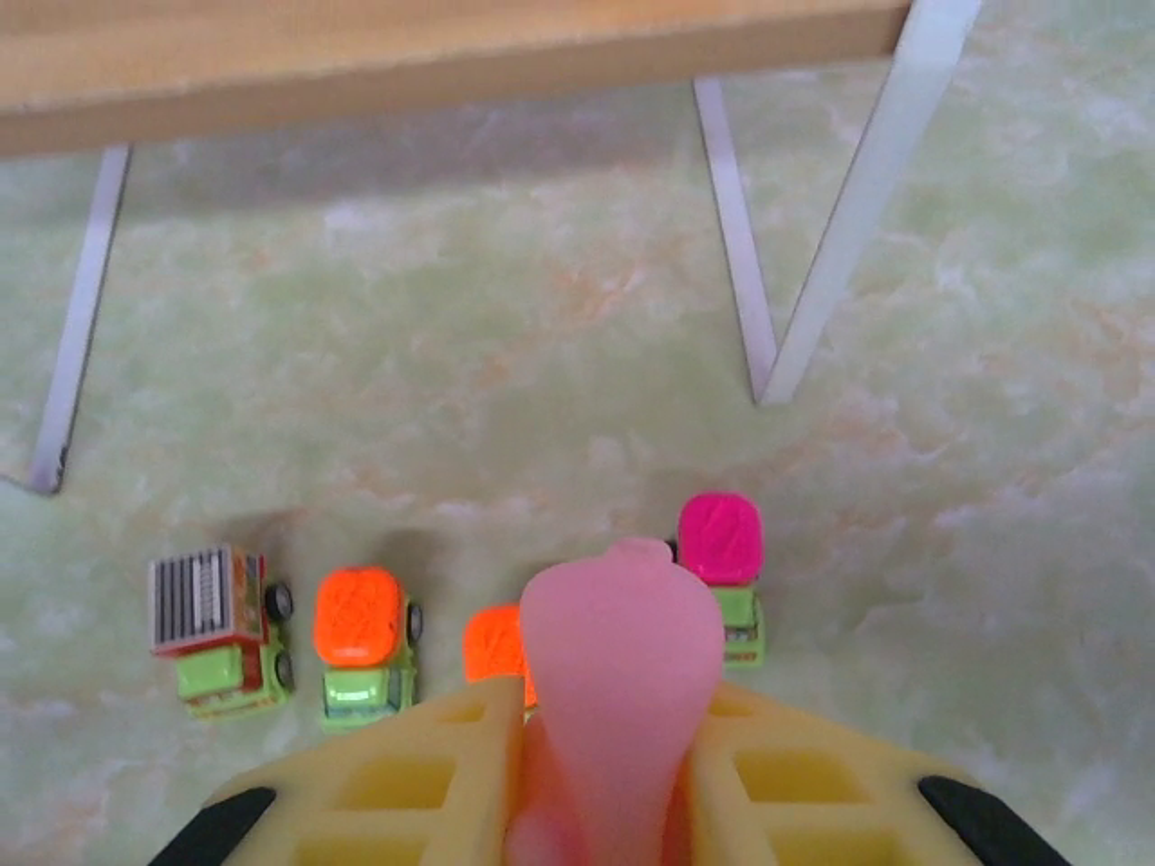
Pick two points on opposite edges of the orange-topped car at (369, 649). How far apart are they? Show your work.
Physical size: about 3.2 cm
Opposite edges: (316, 649), (414, 649)
Apparent size = 414 - 316 = 98 px
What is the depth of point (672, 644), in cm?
7.5
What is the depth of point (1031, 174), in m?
0.30
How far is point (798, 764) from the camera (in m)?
0.07
